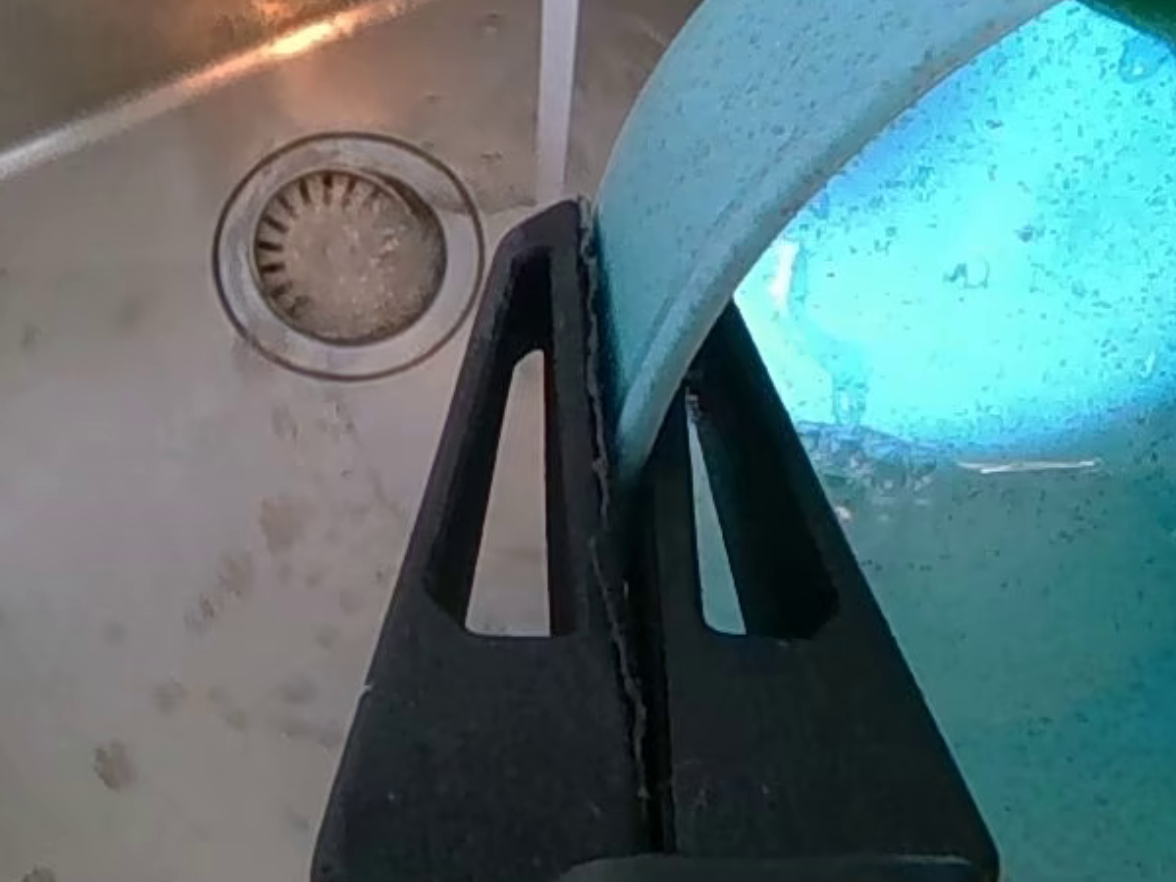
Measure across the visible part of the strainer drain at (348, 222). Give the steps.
Physical span ≈ 11.3 cm
Edge pixels: (348, 134), (348, 378)
Span in pixels = 378 − 134 = 244 px
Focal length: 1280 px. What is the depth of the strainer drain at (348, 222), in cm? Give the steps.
Distance = focal length × physical span / span in pixels = 1280 × 11.3 / 244 = 59.3 cm
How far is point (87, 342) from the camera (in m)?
0.54
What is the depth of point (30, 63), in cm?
51.5
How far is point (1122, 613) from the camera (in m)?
0.15
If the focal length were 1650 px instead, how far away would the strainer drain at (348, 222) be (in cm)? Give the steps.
Distance = focal length × physical span / span in pixels = 1650 × 11.3 / 244 = 76.4 cm
